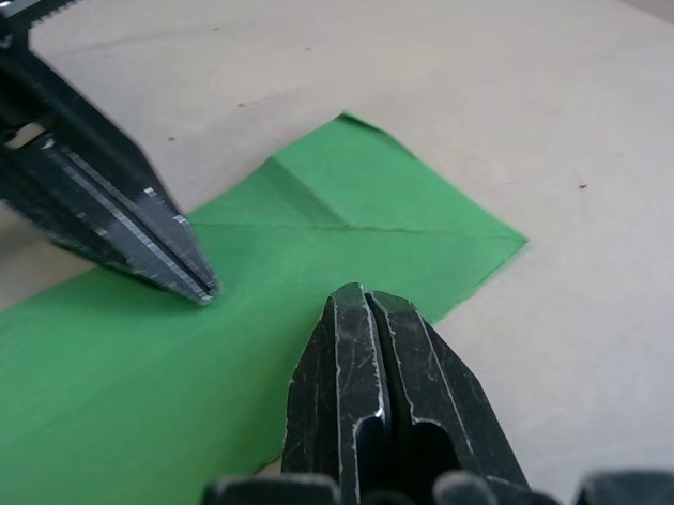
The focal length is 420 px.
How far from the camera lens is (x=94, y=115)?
10.1 cm

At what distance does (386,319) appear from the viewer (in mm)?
77

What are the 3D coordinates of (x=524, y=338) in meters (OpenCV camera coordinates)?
(0.046, 0.021, 0.102)

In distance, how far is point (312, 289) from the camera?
0.354 feet

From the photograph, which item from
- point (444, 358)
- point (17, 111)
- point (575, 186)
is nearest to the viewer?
point (444, 358)

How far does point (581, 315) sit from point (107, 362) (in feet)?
0.386

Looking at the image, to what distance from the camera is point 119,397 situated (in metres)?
0.093

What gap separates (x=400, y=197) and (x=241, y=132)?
64 mm

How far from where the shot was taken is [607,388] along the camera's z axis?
0.094 metres

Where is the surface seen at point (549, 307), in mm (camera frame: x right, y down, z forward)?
(55, 14, 107)

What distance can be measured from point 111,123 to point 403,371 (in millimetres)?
92

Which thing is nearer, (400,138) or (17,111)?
(17,111)

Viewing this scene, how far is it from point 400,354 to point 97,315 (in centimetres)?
8.2

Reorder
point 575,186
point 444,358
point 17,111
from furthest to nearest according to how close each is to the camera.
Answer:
point 575,186 → point 17,111 → point 444,358

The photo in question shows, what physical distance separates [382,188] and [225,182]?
2.02 inches

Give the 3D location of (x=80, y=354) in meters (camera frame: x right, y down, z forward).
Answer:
(-0.062, 0.025, 0.101)

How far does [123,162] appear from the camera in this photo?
0.100 m

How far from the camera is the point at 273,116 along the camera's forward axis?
0.155 meters

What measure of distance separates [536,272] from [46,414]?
125mm

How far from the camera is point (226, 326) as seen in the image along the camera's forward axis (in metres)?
0.105

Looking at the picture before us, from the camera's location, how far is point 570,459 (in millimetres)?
86

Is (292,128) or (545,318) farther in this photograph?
(292,128)

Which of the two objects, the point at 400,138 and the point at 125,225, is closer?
the point at 125,225
